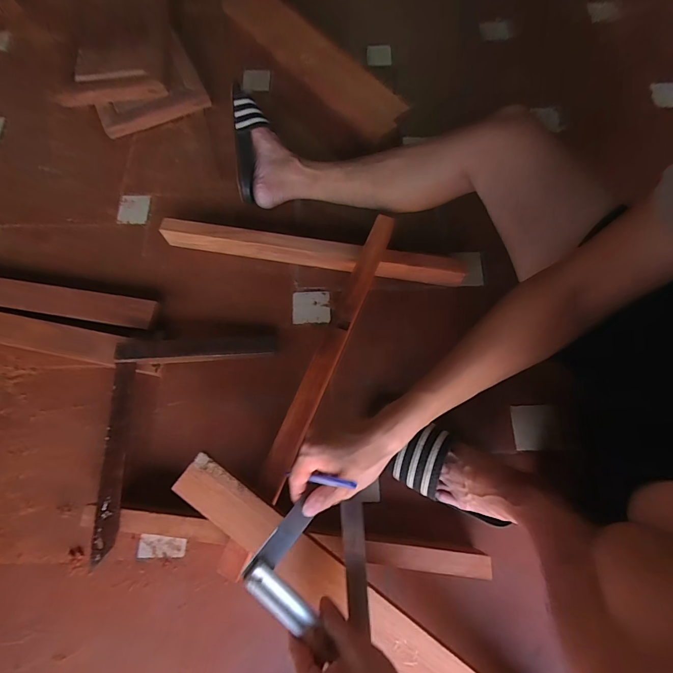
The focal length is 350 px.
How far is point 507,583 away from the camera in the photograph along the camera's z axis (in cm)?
52.0

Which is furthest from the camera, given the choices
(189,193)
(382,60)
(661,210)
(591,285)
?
(382,60)

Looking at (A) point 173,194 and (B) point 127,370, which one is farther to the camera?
(A) point 173,194

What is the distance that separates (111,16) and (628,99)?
1.33 m

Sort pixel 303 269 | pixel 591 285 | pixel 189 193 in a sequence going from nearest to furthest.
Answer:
pixel 591 285
pixel 303 269
pixel 189 193

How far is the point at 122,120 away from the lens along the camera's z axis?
78.4cm

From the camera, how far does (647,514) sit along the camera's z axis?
24.0cm

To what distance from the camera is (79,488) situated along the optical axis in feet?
1.86

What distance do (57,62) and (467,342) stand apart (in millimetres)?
1103

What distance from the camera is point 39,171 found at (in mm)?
789

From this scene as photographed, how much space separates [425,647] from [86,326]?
71.6 centimetres

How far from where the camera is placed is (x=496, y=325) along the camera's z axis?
356 millimetres

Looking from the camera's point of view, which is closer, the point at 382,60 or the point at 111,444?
the point at 111,444

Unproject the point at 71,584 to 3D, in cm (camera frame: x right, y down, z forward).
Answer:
(-39.3, 36.6, 52.5)

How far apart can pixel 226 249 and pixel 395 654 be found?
0.67 meters

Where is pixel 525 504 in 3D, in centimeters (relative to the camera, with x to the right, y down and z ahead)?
(20.9, 18.6, 39.3)

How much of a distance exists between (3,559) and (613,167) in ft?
5.34

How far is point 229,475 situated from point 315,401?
0.15m

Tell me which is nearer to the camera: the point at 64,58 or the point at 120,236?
the point at 120,236

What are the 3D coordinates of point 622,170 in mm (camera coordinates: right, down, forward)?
(834, -483, 1034)

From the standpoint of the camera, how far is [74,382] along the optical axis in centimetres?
62.6

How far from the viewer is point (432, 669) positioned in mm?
428

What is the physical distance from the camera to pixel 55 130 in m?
0.80
